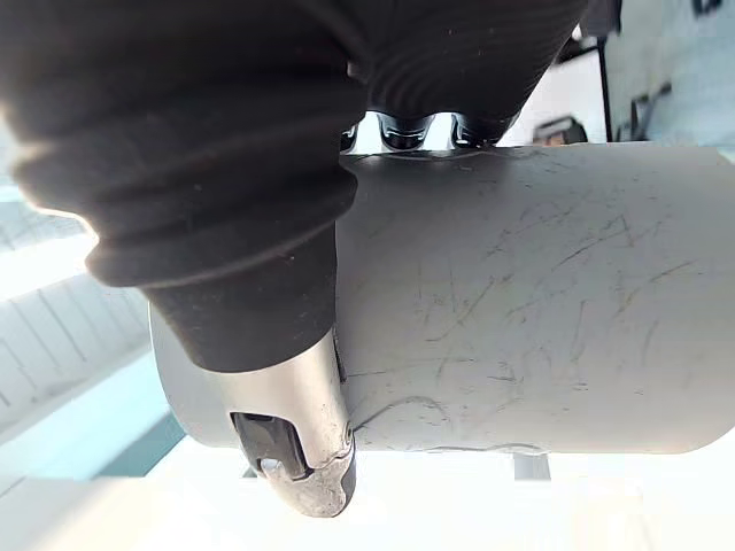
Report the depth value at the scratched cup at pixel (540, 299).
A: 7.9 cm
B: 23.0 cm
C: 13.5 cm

A: 7.9 cm

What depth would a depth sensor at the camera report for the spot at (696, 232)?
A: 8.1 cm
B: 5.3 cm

A: 8.1 cm

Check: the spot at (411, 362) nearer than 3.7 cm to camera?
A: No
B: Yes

A: No

